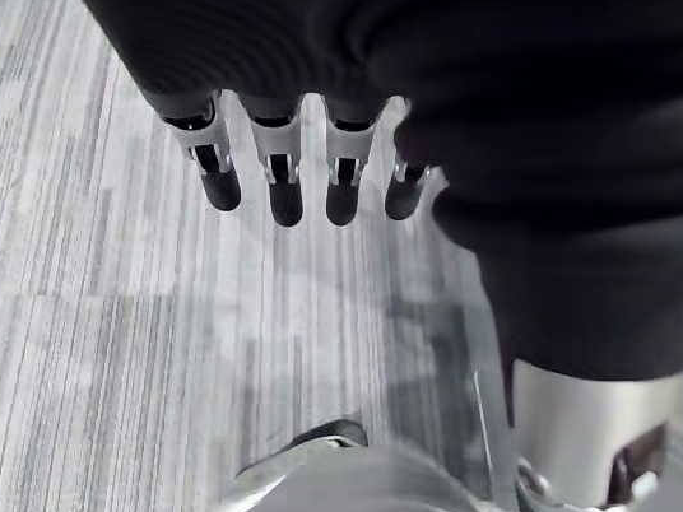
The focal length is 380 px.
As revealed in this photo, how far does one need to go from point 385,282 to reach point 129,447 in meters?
0.422

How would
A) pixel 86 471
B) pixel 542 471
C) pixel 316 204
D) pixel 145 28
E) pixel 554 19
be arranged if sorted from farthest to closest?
pixel 316 204 > pixel 86 471 > pixel 542 471 > pixel 145 28 > pixel 554 19

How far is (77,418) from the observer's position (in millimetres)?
509

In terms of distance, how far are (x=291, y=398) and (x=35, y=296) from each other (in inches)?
15.53

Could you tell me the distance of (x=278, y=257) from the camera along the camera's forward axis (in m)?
0.619

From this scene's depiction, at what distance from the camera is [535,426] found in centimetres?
9.1

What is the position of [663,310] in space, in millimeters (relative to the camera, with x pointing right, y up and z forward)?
(45, -8, 51)

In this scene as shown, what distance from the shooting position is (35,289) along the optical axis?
568 millimetres

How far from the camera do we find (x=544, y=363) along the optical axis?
0.075 metres

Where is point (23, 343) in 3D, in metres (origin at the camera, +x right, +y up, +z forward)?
(-0.436, -0.121, 0.538)

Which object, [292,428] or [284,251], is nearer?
[292,428]

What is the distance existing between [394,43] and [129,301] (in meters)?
0.614

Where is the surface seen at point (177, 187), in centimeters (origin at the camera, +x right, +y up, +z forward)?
(-27.1, 11.1, 65.2)

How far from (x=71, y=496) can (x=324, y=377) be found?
1.120 feet

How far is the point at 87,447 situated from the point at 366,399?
369 mm

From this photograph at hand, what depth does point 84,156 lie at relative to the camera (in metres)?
0.661

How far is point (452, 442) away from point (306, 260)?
35.2 cm

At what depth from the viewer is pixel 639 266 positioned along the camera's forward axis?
4.8cm

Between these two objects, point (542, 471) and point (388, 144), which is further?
point (388, 144)

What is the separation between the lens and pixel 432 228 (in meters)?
0.665

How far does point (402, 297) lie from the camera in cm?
61.3

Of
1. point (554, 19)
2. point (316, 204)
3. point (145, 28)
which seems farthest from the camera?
point (316, 204)

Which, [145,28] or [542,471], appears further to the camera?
[542,471]
